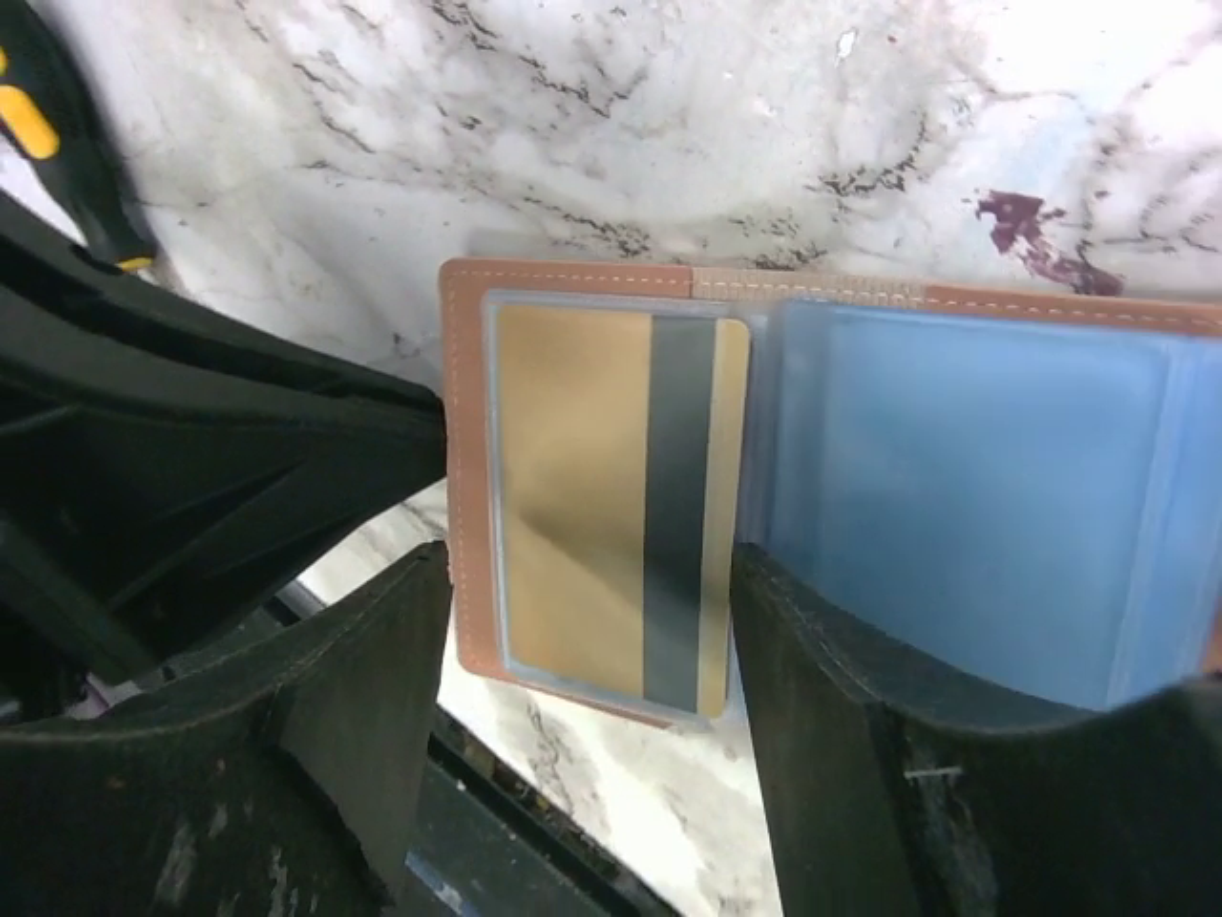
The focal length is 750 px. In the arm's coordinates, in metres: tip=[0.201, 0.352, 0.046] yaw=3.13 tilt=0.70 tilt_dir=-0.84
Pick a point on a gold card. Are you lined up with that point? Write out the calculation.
Gold card: pixel (573, 497)
Going straight down, the gripper lands at: (617, 538)
Gap right in the picture ≈ -0.010 m
Gap up in the picture ≈ 0.007 m
Picture right, in the arm's axes = (cos(yaw), sin(yaw)) = (cos(3.13), sin(3.13)) = (-1.000, 0.012)
Picture up, in the arm's axes = (-sin(yaw), cos(yaw)) = (-0.012, -1.000)
Move = gap right × picture right + gap up × picture up = -0.010 × (-1.000, 0.012) + 0.007 × (-0.012, -1.000) = (0.010, -0.007) m
Target = tip + move = (0.201, 0.352) + (0.010, -0.007) = (0.211, 0.345) m
Distance to move = √(0.010² + (-0.007)²) = 0.012 m
Lined up (within 0.02 m)? 0.012 < 0.02, so yes
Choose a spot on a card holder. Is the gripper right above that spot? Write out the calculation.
Card holder: pixel (464, 402)
Going straight down, the gripper lands at: (617, 538)
Gap right in the picture ≈ -0.037 m
Gap up in the picture ≈ 0.026 m
Picture right, in the arm's axes = (cos(yaw), sin(yaw)) = (cos(3.13), sin(3.13)) = (-1.000, 0.012)
Picture up, in the arm's axes = (-sin(yaw), cos(yaw)) = (-0.012, -1.000)
Move = gap right × picture right + gap up × picture up = -0.037 × (-1.000, 0.012) + 0.026 × (-0.012, -1.000) = (0.037, -0.026) m
Target = tip + move = (0.201, 0.352) + (0.037, -0.026) = (0.238, 0.326) m
Distance to move = √(0.037² + (-0.026)²) = 0.045 m
Lined up (within 0.02 m)? 0.045 ≥ 0.02, so no
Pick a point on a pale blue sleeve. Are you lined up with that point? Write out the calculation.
Pale blue sleeve: pixel (974, 497)
Going straight down, the gripper lands at: (617, 538)
Gap right in the picture ≈ 0.066 m
Gap up in the picture ≈ 0.021 m
Picture right, in the arm's axes = (cos(yaw), sin(yaw)) = (cos(3.13), sin(3.13)) = (-1.000, 0.012)
Picture up, in the arm's axes = (-sin(yaw), cos(yaw)) = (-0.012, -1.000)
Move = gap right × picture right + gap up × picture up = 0.066 × (-1.000, 0.012) + 0.021 × (-0.012, -1.000) = (-0.066, -0.020) m
Target = tip + move = (0.201, 0.352) + (-0.066, -0.020) = (0.135, 0.332) m
Distance to move = √((-0.066)² + (-0.020)²) = 0.069 m
Lined up (within 0.02 m)? 0.069 ≥ 0.02, so no
